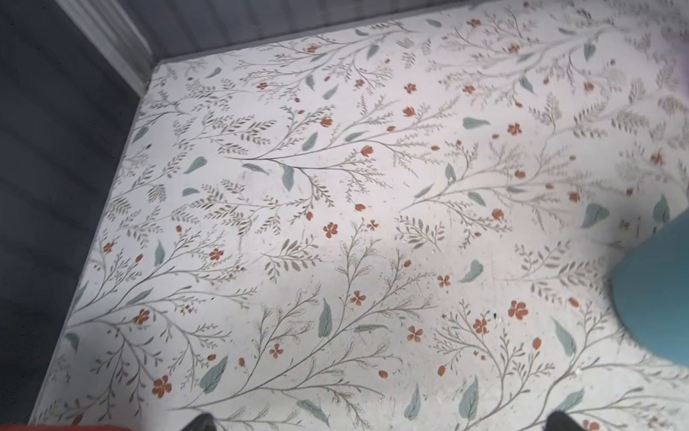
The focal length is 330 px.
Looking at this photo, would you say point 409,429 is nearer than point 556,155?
Yes

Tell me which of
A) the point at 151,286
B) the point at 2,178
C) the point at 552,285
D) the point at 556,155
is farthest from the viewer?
the point at 2,178

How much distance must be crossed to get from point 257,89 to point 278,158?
0.13 meters

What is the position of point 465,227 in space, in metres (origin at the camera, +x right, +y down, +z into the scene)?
(0.123, 0.012, 0.323)

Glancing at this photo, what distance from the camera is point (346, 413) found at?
265mm

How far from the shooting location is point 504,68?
420 millimetres

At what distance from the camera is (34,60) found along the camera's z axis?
0.47 metres

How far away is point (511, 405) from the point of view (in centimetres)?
23.8

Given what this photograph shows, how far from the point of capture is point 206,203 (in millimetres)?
413

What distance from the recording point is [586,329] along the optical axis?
0.25 meters

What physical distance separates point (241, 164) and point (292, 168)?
6.8cm

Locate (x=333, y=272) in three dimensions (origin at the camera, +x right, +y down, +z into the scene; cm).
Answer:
(-0.9, 5.4, 33.1)

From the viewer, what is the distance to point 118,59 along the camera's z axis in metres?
0.59

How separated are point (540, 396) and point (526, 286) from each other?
0.09m

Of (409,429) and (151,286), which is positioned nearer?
(409,429)

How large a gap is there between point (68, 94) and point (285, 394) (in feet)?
1.59

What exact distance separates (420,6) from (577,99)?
300mm

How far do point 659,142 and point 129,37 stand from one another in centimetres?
74.7

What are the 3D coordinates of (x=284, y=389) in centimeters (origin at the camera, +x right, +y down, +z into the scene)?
(-5.2, 14.3, 28.6)

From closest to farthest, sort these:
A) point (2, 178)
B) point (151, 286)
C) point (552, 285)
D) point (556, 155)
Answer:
point (552, 285) → point (556, 155) → point (151, 286) → point (2, 178)

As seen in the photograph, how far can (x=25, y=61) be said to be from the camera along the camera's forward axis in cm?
45.5

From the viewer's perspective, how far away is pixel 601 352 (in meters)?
0.24

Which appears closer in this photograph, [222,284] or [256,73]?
[222,284]
